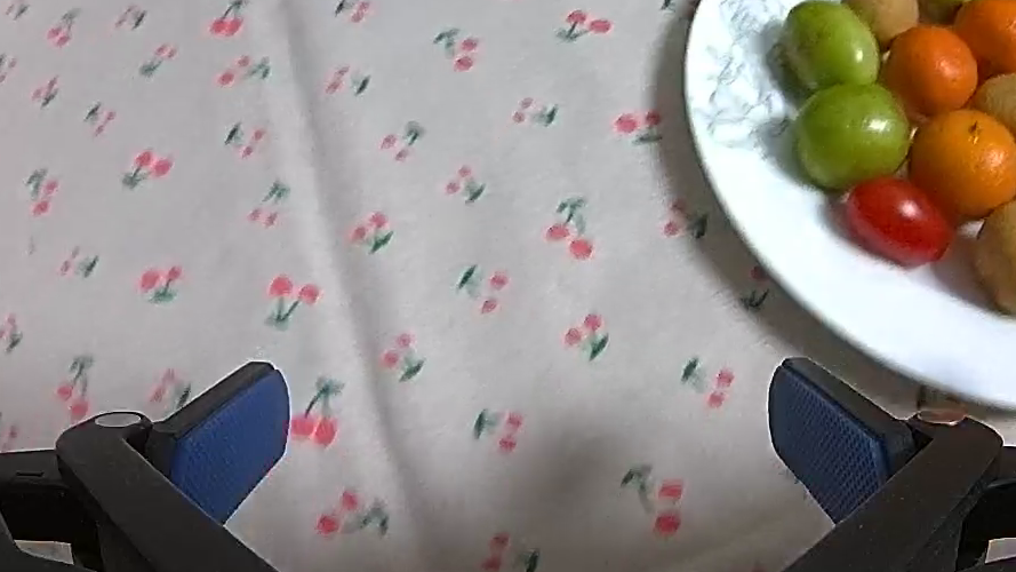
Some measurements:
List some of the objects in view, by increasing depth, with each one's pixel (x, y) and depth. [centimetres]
1. red tomato: [893, 217]; 21.0 cm
2. green fruit: [846, 136]; 21.8 cm
3. orange fruit: [929, 70]; 23.2 cm
4. green fruit: [825, 44]; 23.9 cm

